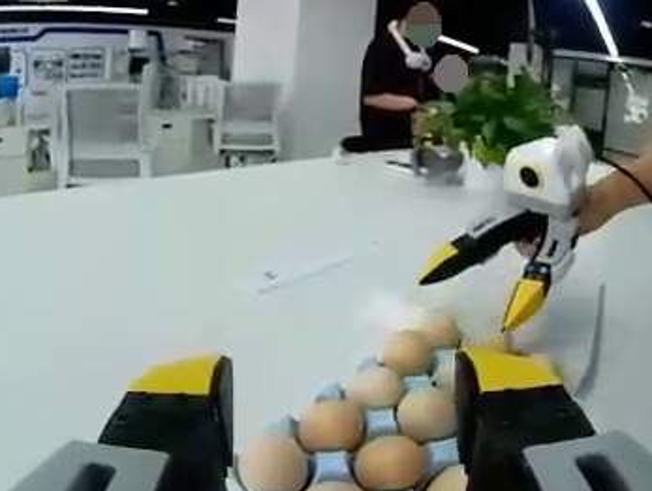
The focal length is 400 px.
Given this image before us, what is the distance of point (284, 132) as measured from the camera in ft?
10.594

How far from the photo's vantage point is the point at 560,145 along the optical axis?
31.5 centimetres

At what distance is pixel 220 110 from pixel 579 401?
9.147 ft

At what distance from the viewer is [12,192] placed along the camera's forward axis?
5.880 ft

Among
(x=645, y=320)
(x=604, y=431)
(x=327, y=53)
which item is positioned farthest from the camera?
(x=327, y=53)

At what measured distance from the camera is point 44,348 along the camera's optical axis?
308mm

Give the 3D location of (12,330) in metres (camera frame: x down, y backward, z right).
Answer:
(0.107, -0.317, -0.327)

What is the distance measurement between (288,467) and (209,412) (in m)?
0.150

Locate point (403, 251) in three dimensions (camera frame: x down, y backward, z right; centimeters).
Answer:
(1.0, -61.7, 12.0)

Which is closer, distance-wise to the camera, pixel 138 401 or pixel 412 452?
pixel 138 401

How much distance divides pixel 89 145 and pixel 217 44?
17.494ft

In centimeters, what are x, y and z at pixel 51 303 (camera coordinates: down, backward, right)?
(8.2, -37.9, -31.4)

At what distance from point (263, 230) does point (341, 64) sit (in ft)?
10.323

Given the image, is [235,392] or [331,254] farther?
[331,254]

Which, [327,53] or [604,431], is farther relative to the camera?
[327,53]

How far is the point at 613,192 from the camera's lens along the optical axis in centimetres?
32.9

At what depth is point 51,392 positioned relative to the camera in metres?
0.262

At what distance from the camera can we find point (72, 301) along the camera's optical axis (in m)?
0.392

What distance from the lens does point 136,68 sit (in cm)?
620.1

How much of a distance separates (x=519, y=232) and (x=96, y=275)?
0.504 metres

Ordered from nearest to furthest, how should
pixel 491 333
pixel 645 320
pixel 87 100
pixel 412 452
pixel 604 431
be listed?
pixel 412 452 < pixel 604 431 < pixel 491 333 < pixel 645 320 < pixel 87 100

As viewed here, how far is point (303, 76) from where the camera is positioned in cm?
317.1

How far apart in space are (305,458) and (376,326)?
0.212 metres
